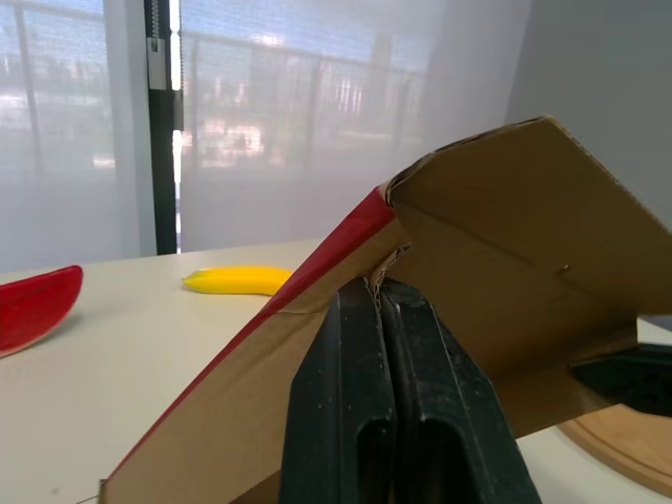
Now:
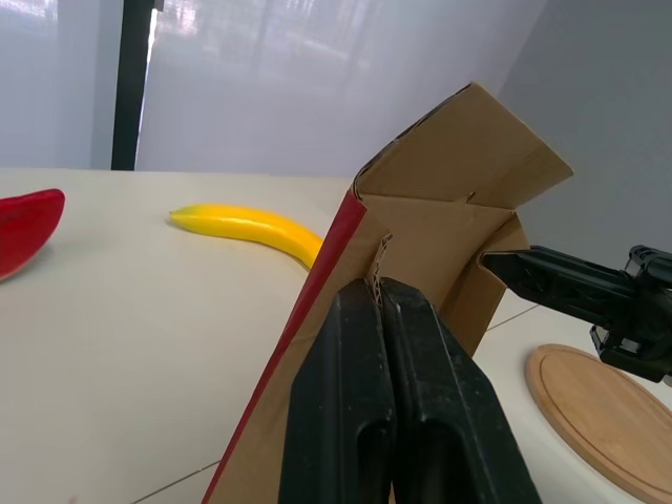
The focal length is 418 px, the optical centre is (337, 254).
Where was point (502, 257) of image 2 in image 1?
hidden
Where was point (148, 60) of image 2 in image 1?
[177, 170]
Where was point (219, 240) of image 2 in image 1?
[227, 297]
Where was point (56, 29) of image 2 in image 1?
[105, 162]
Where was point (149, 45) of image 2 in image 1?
[176, 157]
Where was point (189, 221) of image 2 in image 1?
[199, 283]
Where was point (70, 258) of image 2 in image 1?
[96, 323]
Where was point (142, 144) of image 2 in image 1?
[183, 239]
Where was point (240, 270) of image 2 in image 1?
[242, 317]
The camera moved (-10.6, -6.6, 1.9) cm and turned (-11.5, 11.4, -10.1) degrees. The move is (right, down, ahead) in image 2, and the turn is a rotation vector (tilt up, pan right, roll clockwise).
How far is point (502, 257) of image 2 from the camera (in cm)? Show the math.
Match in image 1: hidden, so can't triangulate
Depth by eye ≈ 23.1 cm
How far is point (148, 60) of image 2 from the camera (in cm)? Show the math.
Match in image 1: (177, 170)
Lens distortion: small
Without the rotation = (177, 170) rotated by (11.5, -11.4, 10.1) degrees = (85, 22)
Disparity in x = 85 − 148 = -63 px
Pixels from centre = 85 − 337 = -252 px
Depth = (focal length × move right − pixels from centre × move ahead) / disparity = (418 × (-10.6) − (-252) × 1.9) / (-63) = (-4430.8 − (-478.8)) / (-63) = -3952 / (-63) = 62.7 cm
